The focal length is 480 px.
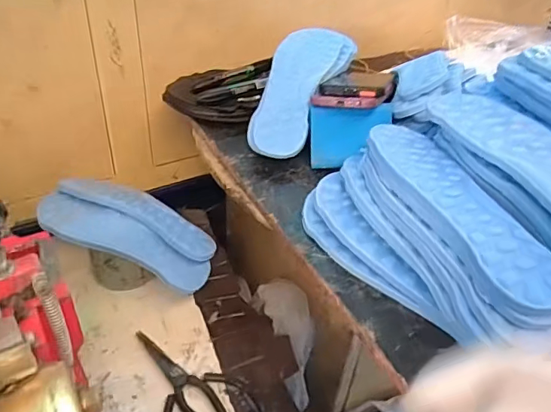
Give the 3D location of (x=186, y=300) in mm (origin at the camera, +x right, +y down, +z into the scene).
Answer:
(-119, 126, 635)

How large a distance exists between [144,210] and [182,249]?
7.2 centimetres

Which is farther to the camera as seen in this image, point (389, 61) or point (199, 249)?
point (389, 61)

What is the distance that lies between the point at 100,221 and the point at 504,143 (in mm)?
446

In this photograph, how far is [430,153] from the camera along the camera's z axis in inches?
17.93

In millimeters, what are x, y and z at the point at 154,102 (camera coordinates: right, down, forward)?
(-173, -148, 681)

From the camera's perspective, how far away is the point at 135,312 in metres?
0.614

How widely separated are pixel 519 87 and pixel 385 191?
0.191m

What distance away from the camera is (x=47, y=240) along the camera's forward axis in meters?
0.410

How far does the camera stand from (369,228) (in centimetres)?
44.5

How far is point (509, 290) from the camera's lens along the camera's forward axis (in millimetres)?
319

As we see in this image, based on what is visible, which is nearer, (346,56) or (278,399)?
(278,399)

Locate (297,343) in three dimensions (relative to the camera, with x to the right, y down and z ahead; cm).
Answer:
(2.8, 17.6, 61.0)

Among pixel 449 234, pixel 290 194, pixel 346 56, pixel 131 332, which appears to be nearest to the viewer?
pixel 449 234

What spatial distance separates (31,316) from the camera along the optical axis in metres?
0.342

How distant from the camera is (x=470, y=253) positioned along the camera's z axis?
1.137ft

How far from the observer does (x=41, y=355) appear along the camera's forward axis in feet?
1.066

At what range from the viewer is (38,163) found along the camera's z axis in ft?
2.079

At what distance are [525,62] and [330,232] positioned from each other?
25.9 cm

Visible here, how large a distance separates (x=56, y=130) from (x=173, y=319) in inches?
11.48

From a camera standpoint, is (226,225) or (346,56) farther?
(226,225)

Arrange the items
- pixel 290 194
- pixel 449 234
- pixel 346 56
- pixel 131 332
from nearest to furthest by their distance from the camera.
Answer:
pixel 449 234 < pixel 290 194 < pixel 131 332 < pixel 346 56

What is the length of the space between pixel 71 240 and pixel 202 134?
20.8 centimetres
